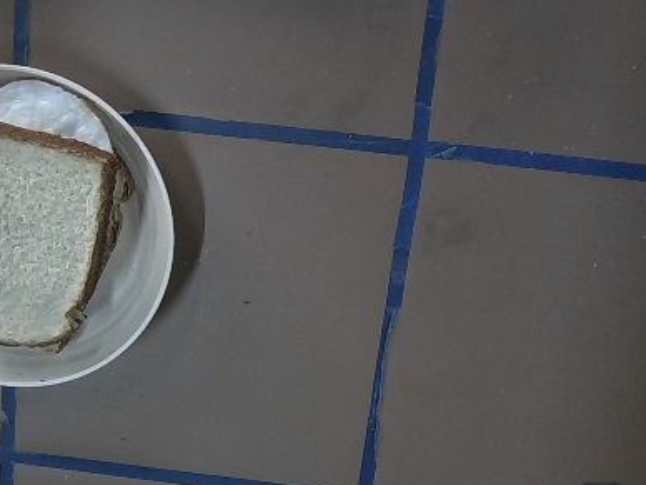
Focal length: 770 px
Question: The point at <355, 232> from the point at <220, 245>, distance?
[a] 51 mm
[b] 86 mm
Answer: [b]

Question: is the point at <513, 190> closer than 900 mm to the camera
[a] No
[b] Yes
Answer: [b]

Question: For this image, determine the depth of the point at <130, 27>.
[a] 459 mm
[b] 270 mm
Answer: [a]

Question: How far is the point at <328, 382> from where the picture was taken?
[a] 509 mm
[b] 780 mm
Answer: [a]

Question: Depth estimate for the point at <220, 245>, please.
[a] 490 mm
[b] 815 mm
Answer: [a]

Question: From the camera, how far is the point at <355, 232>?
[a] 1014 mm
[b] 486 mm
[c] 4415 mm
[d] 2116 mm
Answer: [b]

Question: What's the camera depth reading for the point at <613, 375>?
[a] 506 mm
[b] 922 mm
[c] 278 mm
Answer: [a]

